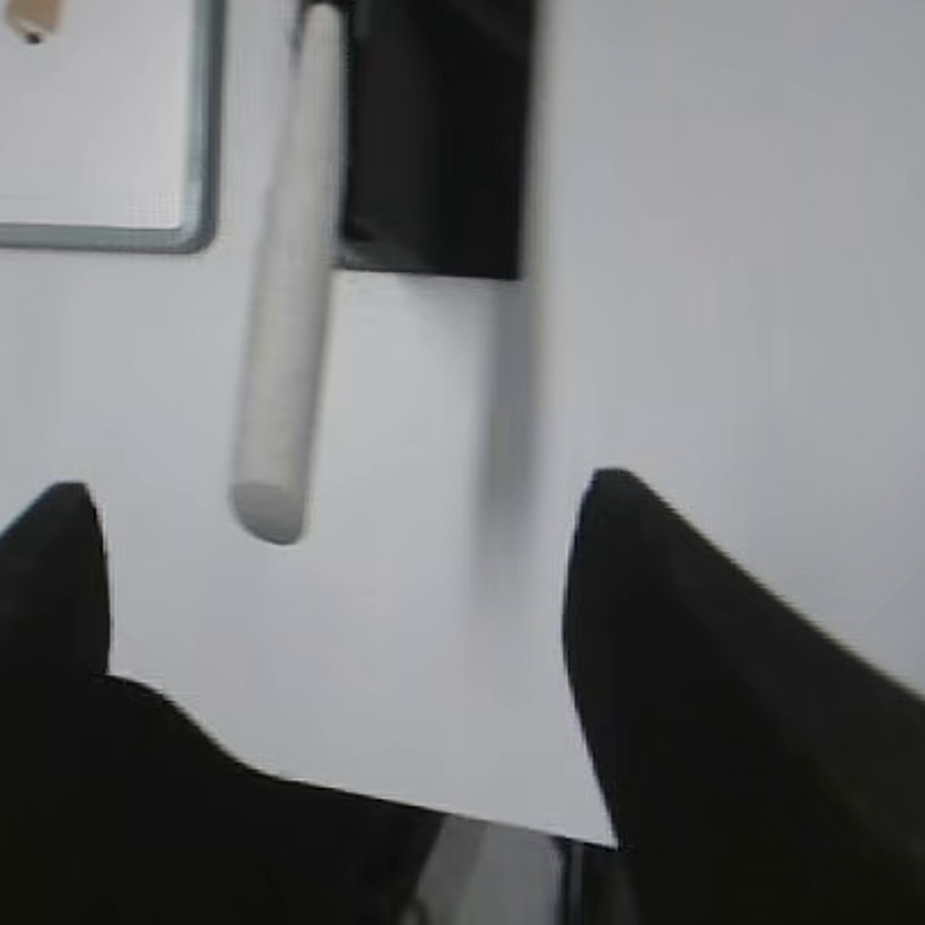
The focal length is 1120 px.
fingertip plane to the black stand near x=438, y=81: 27.4cm.
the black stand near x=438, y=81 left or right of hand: Right.
